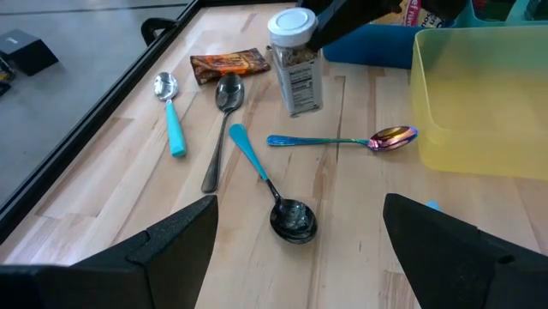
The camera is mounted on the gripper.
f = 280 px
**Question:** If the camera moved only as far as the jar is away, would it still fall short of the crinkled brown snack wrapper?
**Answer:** Yes.

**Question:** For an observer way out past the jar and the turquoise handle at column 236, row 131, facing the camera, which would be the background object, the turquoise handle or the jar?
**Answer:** The jar.

